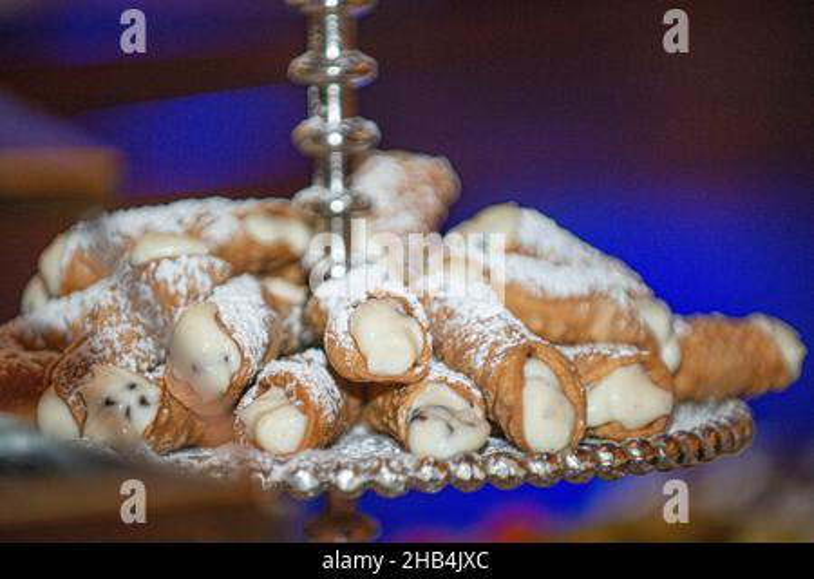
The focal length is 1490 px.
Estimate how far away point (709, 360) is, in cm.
66.3
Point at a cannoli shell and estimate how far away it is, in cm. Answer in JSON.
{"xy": [496, 355], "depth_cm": 57.7}
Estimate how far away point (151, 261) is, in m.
0.631
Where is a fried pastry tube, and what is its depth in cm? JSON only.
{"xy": [176, 237], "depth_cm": 64.3}
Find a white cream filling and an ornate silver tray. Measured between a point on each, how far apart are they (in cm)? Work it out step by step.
White cream filling: at (203, 351), depth ≈ 57.5 cm
Ornate silver tray: at (480, 465), depth ≈ 55.2 cm
Offset across the image ≈ 11.4 cm
Depth offset = 57.5 - 55.2 = 2.3 cm
Total distance = √(offset across the image² + depth offset²) = √(11.4² + 2.3²) = 11.6 cm
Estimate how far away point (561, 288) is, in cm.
63.6
